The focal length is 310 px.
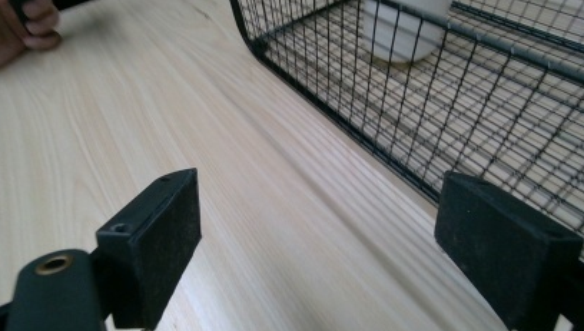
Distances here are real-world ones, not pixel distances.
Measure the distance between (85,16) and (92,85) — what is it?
0.189m

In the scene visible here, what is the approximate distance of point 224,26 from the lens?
0.366 m

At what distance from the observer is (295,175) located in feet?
0.718

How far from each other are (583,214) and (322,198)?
149mm

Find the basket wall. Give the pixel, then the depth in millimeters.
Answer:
(327,83), 277 millimeters

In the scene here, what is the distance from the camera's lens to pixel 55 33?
376mm

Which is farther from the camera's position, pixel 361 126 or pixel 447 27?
pixel 361 126

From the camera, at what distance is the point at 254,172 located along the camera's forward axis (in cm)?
22.5

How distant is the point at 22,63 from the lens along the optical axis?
0.363 metres

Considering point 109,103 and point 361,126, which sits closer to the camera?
point 361,126

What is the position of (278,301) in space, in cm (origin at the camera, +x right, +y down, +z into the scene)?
(-0.7, 7.3, 16.8)

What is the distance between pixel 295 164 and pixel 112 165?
14.6 cm

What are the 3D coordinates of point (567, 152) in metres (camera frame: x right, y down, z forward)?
(0.181, -0.009, 0.206)

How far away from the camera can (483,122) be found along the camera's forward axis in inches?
9.02

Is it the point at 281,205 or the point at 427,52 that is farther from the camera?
the point at 427,52

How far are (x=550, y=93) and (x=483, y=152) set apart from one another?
0.283ft

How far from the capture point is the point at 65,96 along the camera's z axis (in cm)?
31.1

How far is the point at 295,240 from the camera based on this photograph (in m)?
0.189
